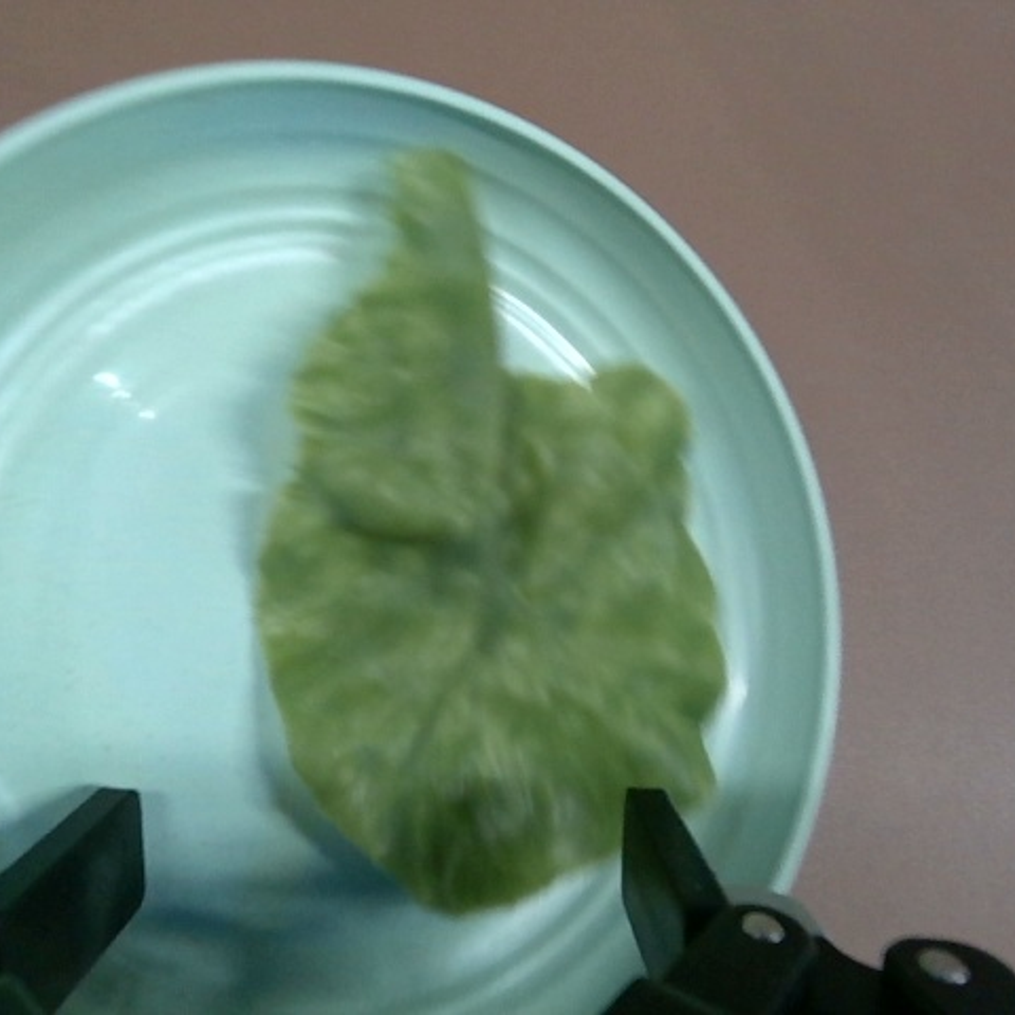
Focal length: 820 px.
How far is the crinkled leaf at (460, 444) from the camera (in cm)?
17.4
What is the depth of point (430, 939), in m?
0.17
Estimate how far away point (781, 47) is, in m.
0.27
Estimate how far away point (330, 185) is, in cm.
18.0
